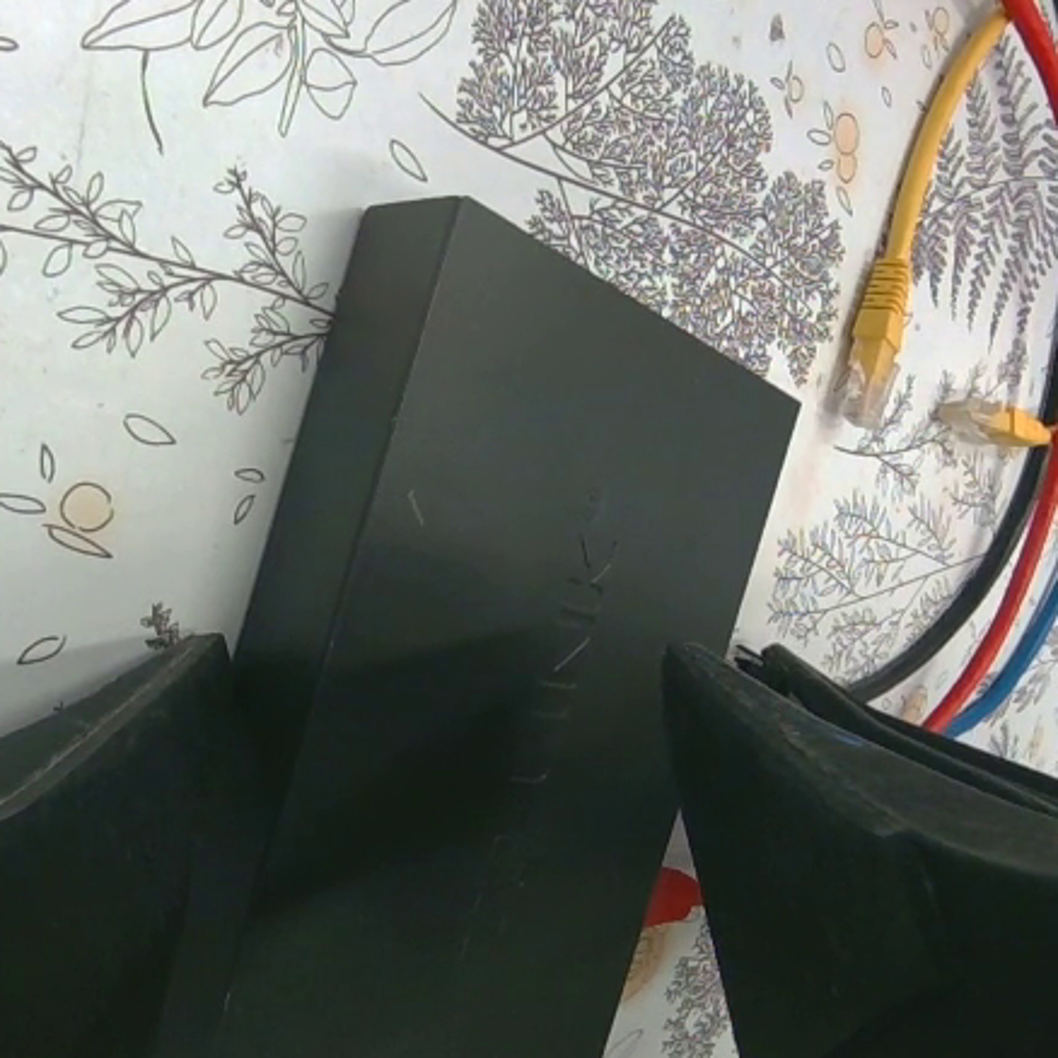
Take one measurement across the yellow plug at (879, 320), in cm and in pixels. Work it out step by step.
Physical size ≈ 4.4 cm
Edges: (859, 424), (892, 258)
Size in pixels = √((892 - 859)² + (424 - 258)²) = 169 px
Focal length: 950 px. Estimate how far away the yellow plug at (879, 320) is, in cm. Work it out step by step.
Depth = focal length · physical size / size in pixels = 950 · 4.4 / 169 = 24.7 cm
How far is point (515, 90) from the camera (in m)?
0.168
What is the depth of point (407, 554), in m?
0.140
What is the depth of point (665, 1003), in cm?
26.1
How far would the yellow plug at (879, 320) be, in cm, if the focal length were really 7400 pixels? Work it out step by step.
Depth = focal length · physical size / size in pixels = 7400 · 4.4 / 169 = 192.7 cm
